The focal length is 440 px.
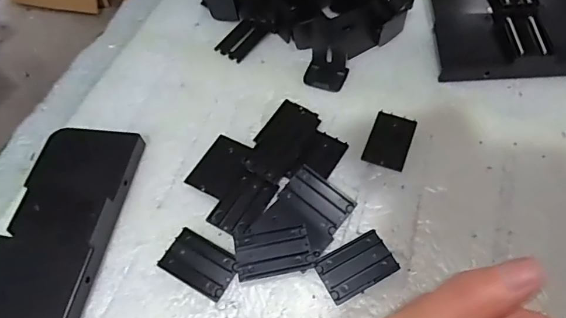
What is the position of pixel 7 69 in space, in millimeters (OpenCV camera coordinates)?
(-944, -306, 1549)

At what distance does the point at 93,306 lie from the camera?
32.4cm

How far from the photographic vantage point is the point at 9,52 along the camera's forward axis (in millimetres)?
1567

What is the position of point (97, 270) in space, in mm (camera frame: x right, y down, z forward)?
(-137, 83, 332)

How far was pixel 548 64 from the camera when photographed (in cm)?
40.6

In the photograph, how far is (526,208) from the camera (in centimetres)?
34.7

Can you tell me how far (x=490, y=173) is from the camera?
0.365 meters

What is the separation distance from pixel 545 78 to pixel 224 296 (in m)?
0.348

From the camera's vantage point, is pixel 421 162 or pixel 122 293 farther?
pixel 421 162

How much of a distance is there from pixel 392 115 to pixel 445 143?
0.173ft

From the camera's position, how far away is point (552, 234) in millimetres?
335

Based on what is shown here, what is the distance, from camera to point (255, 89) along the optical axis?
1.394 ft

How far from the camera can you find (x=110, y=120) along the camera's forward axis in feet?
1.351

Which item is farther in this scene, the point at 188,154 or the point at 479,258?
the point at 188,154

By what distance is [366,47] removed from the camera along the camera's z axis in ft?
1.450

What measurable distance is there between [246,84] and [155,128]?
0.312ft

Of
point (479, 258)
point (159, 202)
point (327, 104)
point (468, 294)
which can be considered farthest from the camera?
point (327, 104)

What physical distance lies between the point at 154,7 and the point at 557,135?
421mm

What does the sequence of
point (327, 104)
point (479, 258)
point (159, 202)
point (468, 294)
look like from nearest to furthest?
point (468, 294) → point (479, 258) → point (159, 202) → point (327, 104)

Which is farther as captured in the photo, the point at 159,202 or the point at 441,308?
the point at 159,202

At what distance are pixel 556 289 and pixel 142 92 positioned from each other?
0.385m

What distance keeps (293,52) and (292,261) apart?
0.717 feet

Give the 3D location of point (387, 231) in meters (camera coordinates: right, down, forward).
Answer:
(0.082, 0.057, 0.342)
